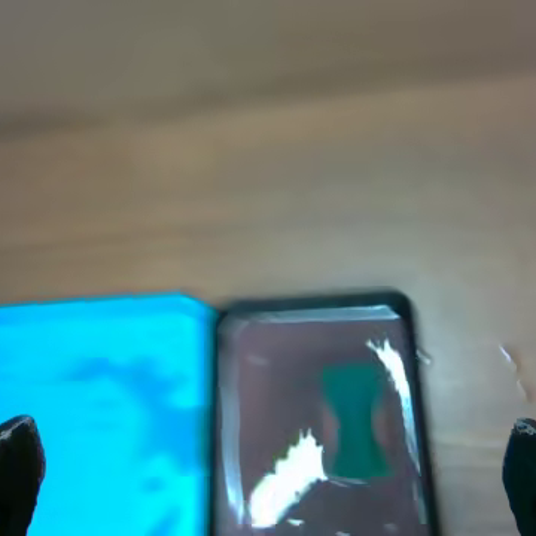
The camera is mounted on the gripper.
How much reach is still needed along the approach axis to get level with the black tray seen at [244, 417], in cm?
28.1 cm
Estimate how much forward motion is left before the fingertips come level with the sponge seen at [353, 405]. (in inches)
10.8 in
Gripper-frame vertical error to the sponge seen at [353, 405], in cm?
down by 22.6 cm
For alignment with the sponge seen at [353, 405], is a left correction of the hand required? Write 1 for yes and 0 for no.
0
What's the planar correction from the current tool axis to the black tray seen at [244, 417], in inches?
left by 1.0 in; down by 9.7 in
